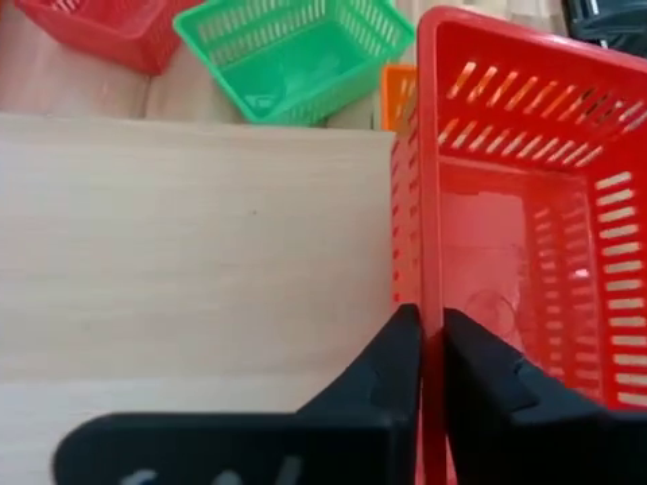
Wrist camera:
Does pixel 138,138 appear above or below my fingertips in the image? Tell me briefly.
Pixel 138,138 appears above the fingertips in the image.
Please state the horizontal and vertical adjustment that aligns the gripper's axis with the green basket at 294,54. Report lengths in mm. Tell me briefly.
95 mm to the left and 79 mm up.
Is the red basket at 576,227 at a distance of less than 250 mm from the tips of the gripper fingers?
yes
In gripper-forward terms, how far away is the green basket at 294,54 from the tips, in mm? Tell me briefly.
Something like 332 mm.
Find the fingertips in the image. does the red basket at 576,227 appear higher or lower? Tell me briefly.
In the image, the red basket at 576,227 appears higher than the fingertips.
